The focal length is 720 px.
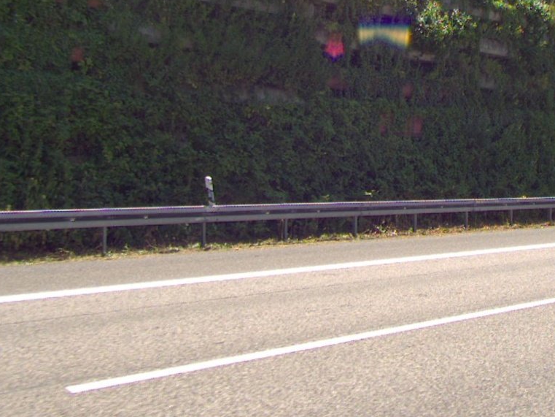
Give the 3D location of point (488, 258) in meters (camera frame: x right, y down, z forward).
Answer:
(3.58, 0.80, 12.03)

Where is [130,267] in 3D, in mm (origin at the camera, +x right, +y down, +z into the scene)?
(-2161, 831, 11013)

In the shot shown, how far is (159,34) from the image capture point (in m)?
17.2

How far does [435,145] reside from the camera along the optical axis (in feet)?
71.6

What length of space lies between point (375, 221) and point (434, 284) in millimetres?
10218

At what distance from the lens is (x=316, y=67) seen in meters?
19.6

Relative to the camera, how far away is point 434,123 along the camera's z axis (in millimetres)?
22307

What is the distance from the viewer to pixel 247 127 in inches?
717

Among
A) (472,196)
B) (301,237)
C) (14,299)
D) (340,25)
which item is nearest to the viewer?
(14,299)

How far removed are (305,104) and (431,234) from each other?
17.0 feet

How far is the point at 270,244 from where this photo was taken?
14168mm

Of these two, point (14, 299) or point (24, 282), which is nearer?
point (14, 299)

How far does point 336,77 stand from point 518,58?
862 cm

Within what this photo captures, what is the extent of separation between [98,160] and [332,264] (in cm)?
662

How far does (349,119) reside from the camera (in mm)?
19896

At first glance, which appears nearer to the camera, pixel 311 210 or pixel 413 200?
pixel 311 210

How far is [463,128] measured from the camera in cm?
2299

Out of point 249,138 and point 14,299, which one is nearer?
point 14,299

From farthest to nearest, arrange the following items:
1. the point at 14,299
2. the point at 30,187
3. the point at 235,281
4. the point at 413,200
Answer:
the point at 413,200 → the point at 30,187 → the point at 235,281 → the point at 14,299

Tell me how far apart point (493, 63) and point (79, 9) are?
14.3 meters

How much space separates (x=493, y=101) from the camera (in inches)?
948

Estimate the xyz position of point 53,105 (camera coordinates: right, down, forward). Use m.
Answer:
(-4.56, -2.04, 15.17)

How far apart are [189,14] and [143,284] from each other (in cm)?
974
